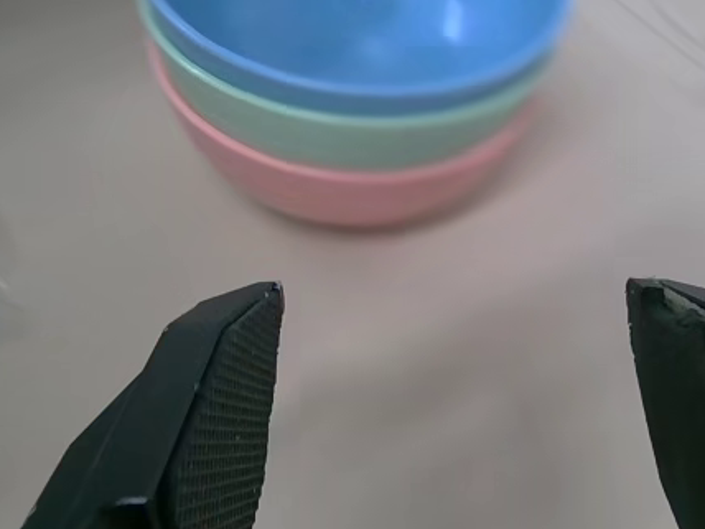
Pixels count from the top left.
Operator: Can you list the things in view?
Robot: Blue, green and pink bowls; two black gripper fingers
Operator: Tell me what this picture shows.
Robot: A stack of blue, green and pink bowls sits on a pale surface in front of two black gripper fingers.
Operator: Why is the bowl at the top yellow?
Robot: It isn't yellow; it's blue.
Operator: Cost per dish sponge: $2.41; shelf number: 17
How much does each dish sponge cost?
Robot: $2.41
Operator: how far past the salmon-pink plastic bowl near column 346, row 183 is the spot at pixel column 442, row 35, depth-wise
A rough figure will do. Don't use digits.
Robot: sixty-two millimetres
